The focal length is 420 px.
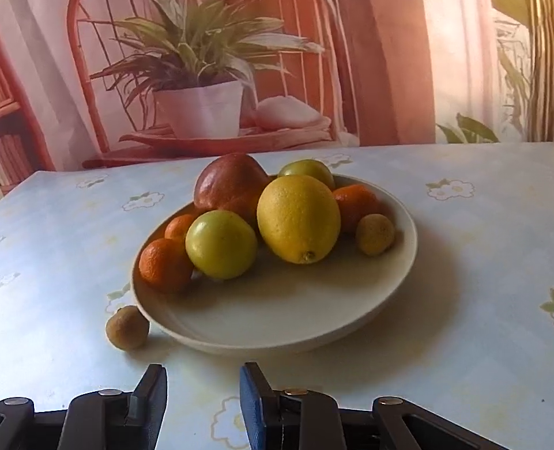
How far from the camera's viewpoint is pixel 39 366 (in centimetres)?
25.3

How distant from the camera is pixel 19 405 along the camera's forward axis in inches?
2.92

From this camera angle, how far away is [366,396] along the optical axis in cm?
20.3

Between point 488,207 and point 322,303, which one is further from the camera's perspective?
point 488,207

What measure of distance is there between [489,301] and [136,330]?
22.1cm

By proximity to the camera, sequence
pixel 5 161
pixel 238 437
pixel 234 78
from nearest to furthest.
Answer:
1. pixel 238 437
2. pixel 234 78
3. pixel 5 161

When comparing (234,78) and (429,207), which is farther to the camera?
(234,78)

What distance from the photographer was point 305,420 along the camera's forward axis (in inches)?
3.26

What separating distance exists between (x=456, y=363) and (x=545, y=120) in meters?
0.462

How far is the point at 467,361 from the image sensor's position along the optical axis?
0.209 metres

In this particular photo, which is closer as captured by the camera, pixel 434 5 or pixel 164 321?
pixel 164 321

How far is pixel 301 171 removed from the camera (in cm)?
32.4

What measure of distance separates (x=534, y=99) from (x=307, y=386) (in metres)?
0.509

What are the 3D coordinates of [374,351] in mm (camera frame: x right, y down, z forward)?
(56, 68, 229)

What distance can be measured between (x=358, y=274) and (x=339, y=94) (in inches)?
13.75

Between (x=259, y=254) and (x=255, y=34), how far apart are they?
1.134 feet

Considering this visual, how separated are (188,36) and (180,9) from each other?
4.1 cm

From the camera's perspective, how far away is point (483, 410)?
181 millimetres

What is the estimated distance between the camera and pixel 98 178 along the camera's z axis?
0.533m

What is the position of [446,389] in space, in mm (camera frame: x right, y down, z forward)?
(90, 80, 198)

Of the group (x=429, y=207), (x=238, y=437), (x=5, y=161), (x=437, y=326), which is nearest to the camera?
(x=238, y=437)

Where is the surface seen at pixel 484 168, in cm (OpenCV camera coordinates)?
(20.6, -5.9, 38.7)

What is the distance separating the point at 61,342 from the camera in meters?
0.271
